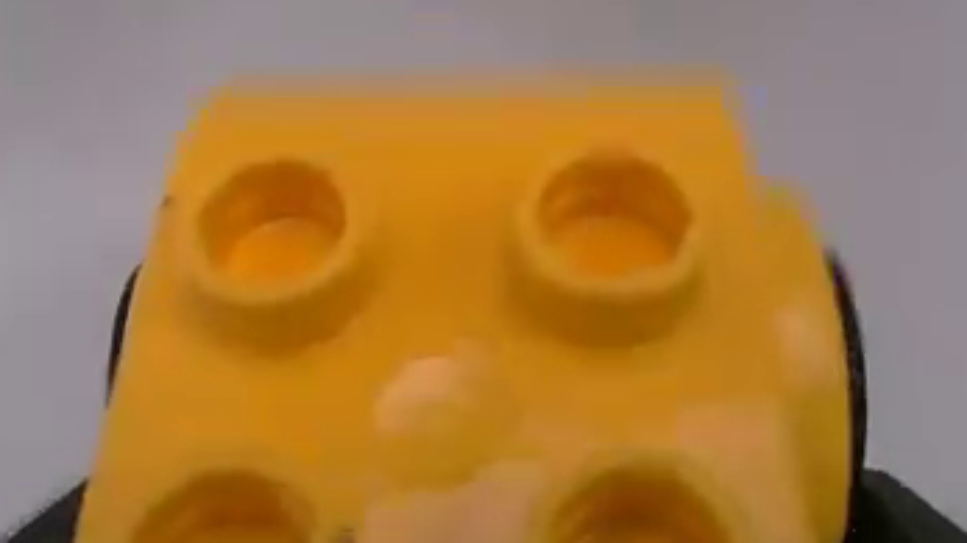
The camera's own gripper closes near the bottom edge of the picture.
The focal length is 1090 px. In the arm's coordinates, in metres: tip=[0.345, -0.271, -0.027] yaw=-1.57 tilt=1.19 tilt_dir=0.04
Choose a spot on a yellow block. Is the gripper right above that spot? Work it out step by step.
Yellow block: at (469, 491)
Where the gripper would land: (483, 535)
Error right in the image ≈ 0.004 m
Error up in the image ≈ -0.014 m (measured parallel to the ground, though from here the point appears above the landing spot)
Image right, in the arm's axes = (cos(yaw), sin(yaw)) = (cos(-1.57), sin(-1.57)) = (0.001, -1.000)
Image up, in the arm's axes = (-sin(yaw), cos(yaw)) = (1.000, 0.001)
Move = error right × image right + error up × image up = 0.004 × (0.001, -1.000) + (-0.014) × (1.000, 0.001) = (-0.014, -0.004) m
New position = tip + move = (0.345, -0.271) + (-0.014, -0.004) = (0.331, -0.275) m
Distance to move = √((-0.014)² + (-0.004)²) = 0.015 m
Lined up (within 0.02 m)? 0.015 < 0.02, so yes
